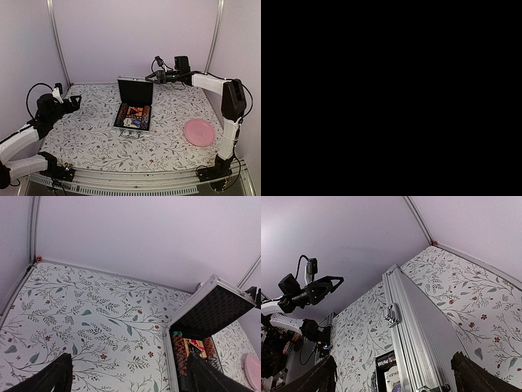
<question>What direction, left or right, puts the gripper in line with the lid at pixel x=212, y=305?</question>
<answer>right</answer>
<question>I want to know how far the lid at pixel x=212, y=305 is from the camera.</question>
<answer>~0.318 meters</answer>
